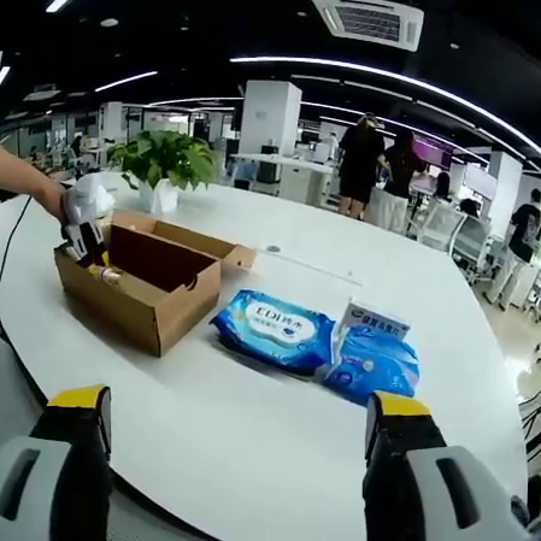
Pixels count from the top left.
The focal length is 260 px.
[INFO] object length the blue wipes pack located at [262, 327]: 168 millimeters
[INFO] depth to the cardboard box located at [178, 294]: 326 millimeters
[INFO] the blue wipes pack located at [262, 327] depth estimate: 360 millimeters
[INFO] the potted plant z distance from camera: 745 millimeters
